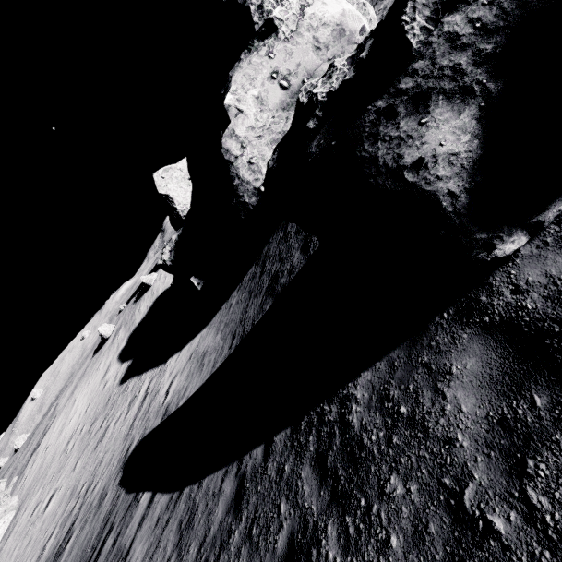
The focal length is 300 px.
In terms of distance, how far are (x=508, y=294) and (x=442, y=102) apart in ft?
7.37

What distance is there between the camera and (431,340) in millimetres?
3658

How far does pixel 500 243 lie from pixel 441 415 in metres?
1.93

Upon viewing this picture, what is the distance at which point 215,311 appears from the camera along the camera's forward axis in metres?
19.8

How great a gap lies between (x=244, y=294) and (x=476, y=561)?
13862mm

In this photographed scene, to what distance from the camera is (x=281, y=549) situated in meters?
4.12

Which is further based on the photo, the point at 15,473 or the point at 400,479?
the point at 15,473

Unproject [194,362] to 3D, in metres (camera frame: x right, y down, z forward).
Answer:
(-5.06, 4.71, 17.18)

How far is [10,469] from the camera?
130 ft

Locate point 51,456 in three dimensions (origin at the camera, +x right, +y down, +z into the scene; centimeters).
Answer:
(-2262, 1722, 2916)

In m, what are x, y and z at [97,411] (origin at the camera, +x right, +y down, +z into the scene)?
(-17.05, 12.05, 27.46)

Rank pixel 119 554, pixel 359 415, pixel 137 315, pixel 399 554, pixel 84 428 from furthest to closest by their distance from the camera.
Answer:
1. pixel 137 315
2. pixel 84 428
3. pixel 119 554
4. pixel 359 415
5. pixel 399 554

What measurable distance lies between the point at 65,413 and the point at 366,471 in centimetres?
4098

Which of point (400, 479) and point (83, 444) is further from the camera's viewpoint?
point (83, 444)

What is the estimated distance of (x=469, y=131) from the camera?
3.15 metres

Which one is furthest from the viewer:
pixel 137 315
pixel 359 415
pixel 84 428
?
pixel 137 315

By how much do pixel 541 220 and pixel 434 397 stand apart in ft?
7.11

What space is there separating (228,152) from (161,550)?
577 inches

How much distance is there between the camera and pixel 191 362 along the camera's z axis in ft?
57.9

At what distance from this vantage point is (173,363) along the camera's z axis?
20.8 m

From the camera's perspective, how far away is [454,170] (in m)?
3.17

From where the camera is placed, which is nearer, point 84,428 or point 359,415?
point 359,415

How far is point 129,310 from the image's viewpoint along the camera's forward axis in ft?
127
